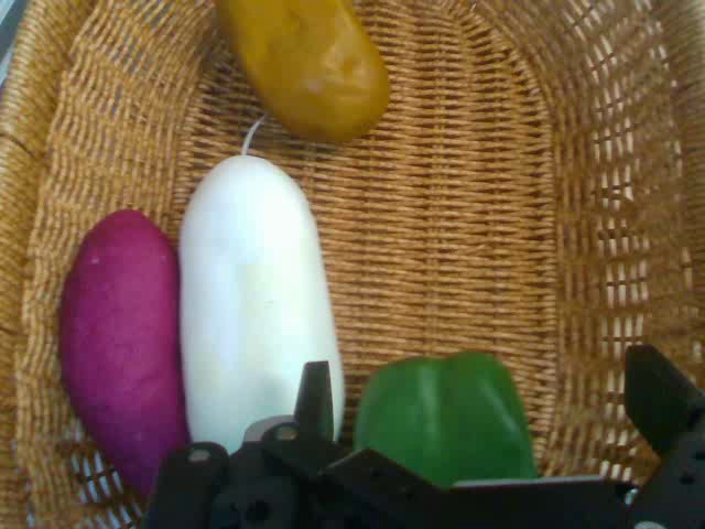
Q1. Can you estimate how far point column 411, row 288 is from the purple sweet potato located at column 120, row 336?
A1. 11.9 centimetres.

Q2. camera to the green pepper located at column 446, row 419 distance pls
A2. 22.5 centimetres.

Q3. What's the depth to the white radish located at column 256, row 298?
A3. 24.6 centimetres.

